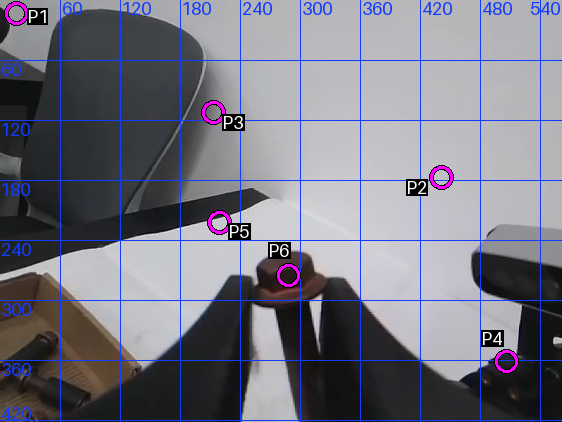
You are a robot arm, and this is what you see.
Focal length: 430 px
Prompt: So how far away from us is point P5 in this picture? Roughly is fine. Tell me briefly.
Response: Around 68 cm.

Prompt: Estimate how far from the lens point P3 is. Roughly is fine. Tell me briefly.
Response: 90 cm.

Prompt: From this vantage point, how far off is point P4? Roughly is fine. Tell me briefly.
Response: 17 cm or so.

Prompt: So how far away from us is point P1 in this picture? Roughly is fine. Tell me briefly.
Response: 133 cm.

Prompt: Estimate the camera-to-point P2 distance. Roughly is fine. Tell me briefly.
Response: Its depth is about 63 cm.

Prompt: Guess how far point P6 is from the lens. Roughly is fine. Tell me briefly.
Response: I'd say 11 cm.

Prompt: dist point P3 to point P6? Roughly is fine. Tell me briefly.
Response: Straight line: 83 cm.

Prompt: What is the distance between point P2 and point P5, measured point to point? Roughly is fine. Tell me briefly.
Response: Estimated: 34 cm.

